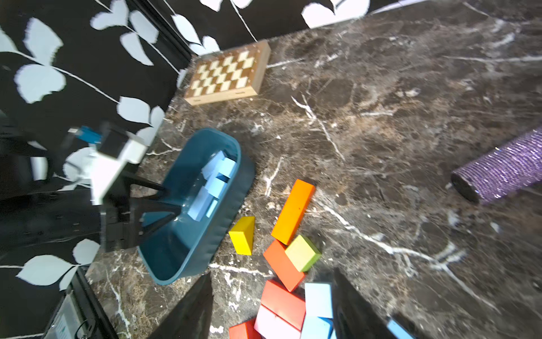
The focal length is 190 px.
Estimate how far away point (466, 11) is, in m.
0.27
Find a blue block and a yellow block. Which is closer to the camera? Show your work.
Blue block: at (317, 290), depth ≈ 21.5 cm
Yellow block: at (241, 233), depth ≈ 29.1 cm
Compare the depths: 21.5 < 29.1
Closer: blue block
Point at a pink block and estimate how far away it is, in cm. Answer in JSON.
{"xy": [271, 326], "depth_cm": 23.8}
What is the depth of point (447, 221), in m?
0.21
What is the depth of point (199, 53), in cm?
67.6
